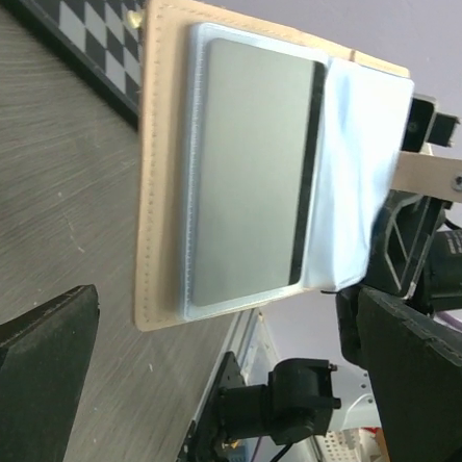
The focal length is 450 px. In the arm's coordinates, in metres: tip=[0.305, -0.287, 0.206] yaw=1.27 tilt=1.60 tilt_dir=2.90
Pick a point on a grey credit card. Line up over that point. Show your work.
Grey credit card: at (262, 84)
Spot straight below the gripper: (217, 296)
Error right in the image ≈ -0.043 m (as if seen from straight overhead; perspective puts the point's pixel right of the landing spot)
Error up in the image ≈ 0.041 m
Image right, in the arm's axes = (cos(yaw), sin(yaw)) = (cos(1.27), sin(1.27)) = (0.296, 0.955)
Image up, in the arm's axes = (-sin(yaw), cos(yaw)) = (-0.955, 0.296)
Move = error right × image right + error up × image up = -0.043 × (0.296, 0.955) + 0.041 × (-0.955, 0.296) = (-0.052, -0.029) m
New position = tip + move = (0.305, -0.287) + (-0.052, -0.029) = (0.253, -0.316) m
Length of the move = √((-0.052)² + (-0.029)²) = 0.060 m
Lined up to begin with (within 0.02 m)? 0.060 ≥ 0.02, so no
